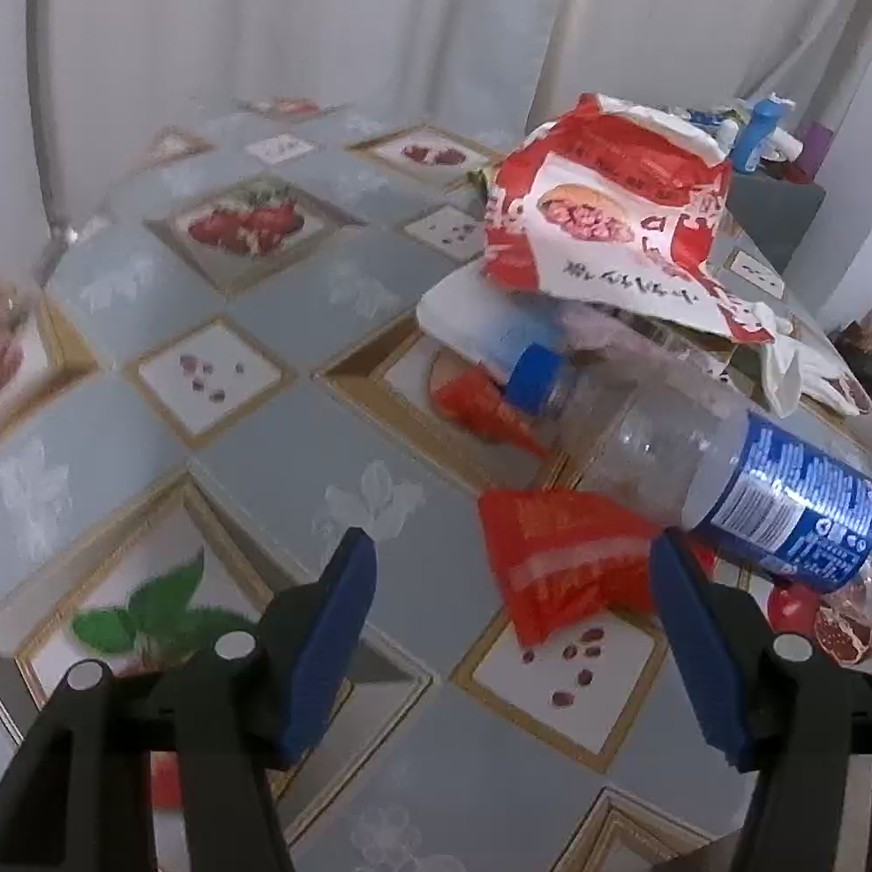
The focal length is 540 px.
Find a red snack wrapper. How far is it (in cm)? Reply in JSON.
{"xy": [567, 553], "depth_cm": 20.0}
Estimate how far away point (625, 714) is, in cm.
17.9
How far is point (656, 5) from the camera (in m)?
0.91
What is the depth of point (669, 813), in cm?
15.3
